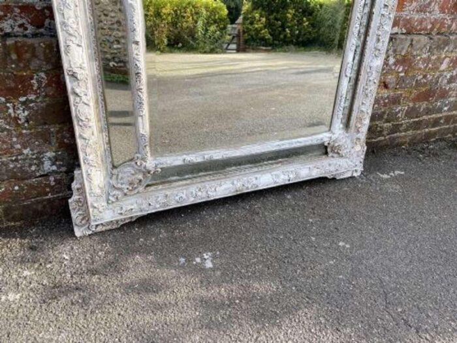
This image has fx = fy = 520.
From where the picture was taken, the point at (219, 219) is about 5.3 feet away.
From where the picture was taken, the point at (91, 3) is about 4.3 feet away.
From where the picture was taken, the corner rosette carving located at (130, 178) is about 4.9 feet away.
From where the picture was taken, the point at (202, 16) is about 4.9 feet away.
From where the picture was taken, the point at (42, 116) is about 4.7 feet away.
